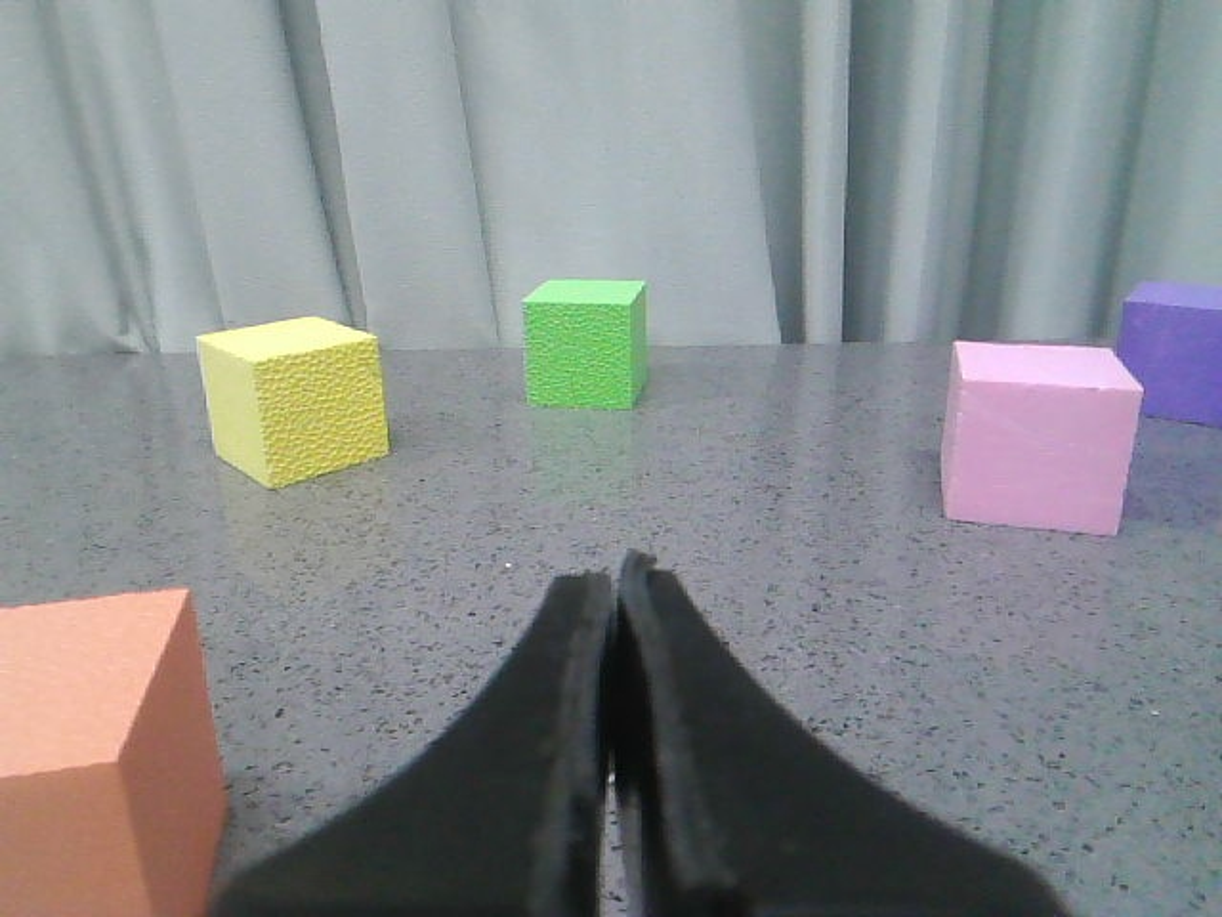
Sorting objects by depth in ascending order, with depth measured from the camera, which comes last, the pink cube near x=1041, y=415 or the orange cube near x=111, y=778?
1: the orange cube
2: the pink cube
2: the pink cube
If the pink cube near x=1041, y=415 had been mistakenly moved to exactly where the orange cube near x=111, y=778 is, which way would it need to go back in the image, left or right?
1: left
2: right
2: right
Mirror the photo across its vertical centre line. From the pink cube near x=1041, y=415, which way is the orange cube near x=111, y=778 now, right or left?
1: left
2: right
2: right
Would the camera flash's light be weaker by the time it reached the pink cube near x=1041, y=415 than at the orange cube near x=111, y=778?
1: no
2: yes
2: yes
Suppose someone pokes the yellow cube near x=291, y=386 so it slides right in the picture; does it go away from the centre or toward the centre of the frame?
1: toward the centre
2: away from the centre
1: toward the centre
